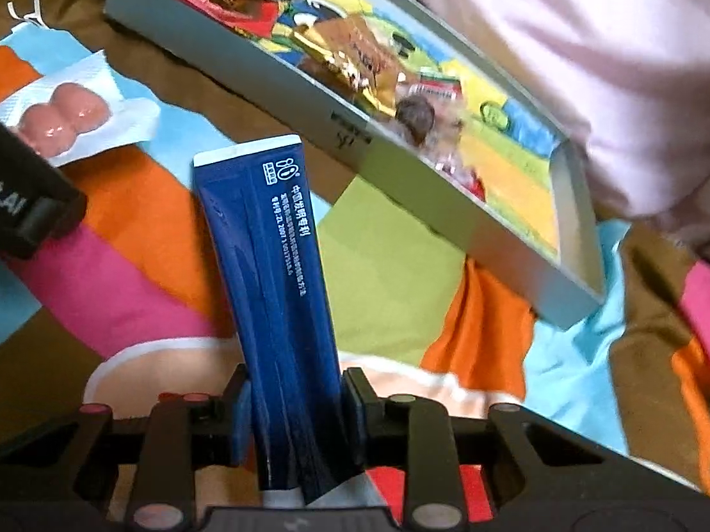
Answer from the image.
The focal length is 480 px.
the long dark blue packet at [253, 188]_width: 28 mm.
